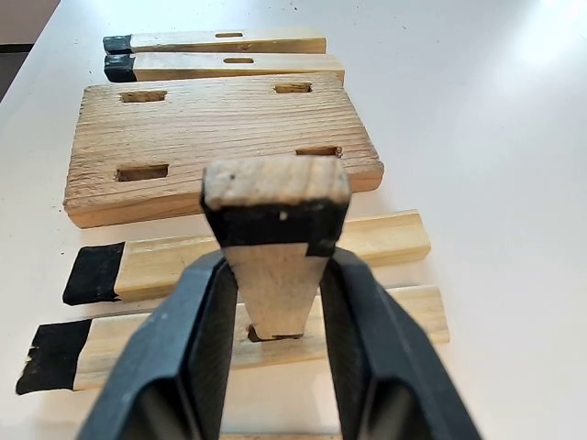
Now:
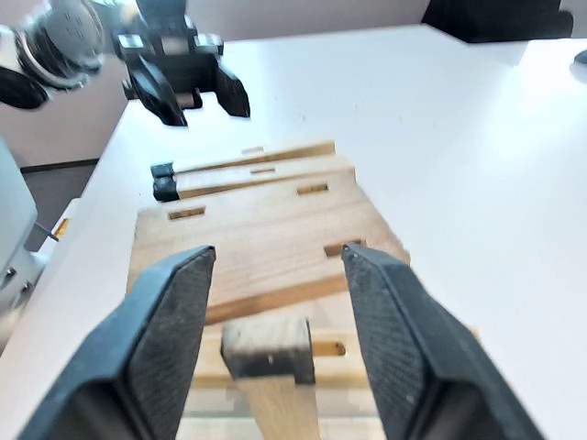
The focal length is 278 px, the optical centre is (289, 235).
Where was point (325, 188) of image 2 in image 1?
[307, 88]
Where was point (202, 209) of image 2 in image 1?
[162, 94]
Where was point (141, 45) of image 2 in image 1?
out of view
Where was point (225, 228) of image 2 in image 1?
[187, 118]
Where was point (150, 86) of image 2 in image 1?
out of view
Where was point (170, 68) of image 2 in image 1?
out of view
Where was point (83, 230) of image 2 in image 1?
[23, 107]
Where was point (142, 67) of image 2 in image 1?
out of view
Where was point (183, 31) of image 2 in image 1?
out of view
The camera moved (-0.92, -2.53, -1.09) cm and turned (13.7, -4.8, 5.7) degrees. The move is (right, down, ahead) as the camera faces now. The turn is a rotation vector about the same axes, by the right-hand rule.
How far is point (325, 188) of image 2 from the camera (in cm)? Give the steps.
Same point in image 1: (307, 88)
Lens distortion: small
Without the rotation = (307, 88) rotated by (-13.7, 4.8, -5.7) degrees = (318, 162)
Disparity in y = 162 − 188 = -26 px
Pixels from centre = 162 − 235 = -73 px
Depth = (focal length × move down − pixels from centre × move ahead) ÷ disparity = (278 × (-2.53) − (-73) × (-1.09)) ÷ (-26) = (-703.34 − 79.57) ÷ (-26) = -782.91 ÷ (-26) = 30.1 cm
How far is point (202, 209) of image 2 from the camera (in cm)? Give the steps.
Same point in image 1: (162, 94)
Lens distortion: small
Without the rotation = (162, 94) rotated by (-13.7, 4.8, -5.7) degrees = (189, 183)
Disparity in y = 183 − 209 = -26 px
Pixels from centre = 183 − 235 = -52 px
Depth = (focal length × move down − pixels from centre × move ahead) ÷ disparity = (278 × (-2.53) − (-52) × (-1.09)) ÷ (-26) = (-703.34 − 56.68) ÷ (-26) = -760.02 ÷ (-26) = 29.2 cm
